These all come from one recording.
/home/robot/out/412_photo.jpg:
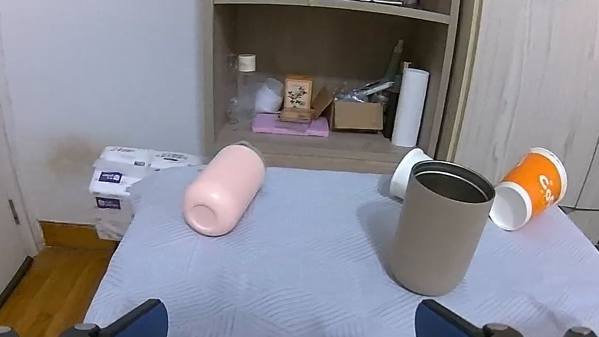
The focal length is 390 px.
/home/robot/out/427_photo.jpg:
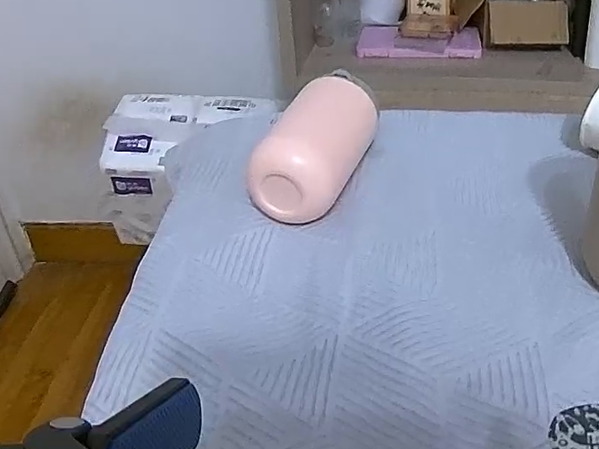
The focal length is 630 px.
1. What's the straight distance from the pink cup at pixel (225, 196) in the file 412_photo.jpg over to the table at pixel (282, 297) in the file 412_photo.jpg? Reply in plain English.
Straight-line distance, the pink cup at pixel (225, 196) in the file 412_photo.jpg to the table at pixel (282, 297) in the file 412_photo.jpg: 4.3 in.
